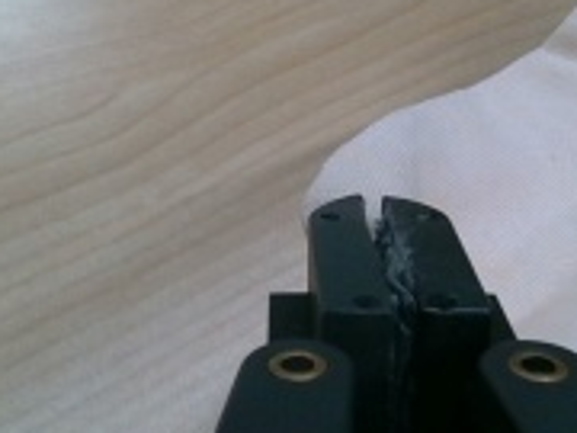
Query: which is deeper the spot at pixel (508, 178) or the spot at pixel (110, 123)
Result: The spot at pixel (110, 123), it's more distant.
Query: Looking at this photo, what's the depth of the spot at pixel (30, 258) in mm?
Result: 156 millimetres from the camera.
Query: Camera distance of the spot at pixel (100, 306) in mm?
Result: It's 153 millimetres away.
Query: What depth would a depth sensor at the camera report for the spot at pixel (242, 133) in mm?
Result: About 188 millimetres from the camera.
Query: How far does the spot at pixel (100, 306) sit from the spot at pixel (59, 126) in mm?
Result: Straight line: 53 millimetres.
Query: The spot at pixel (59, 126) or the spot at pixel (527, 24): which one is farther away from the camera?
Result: The farther one is the spot at pixel (527, 24).
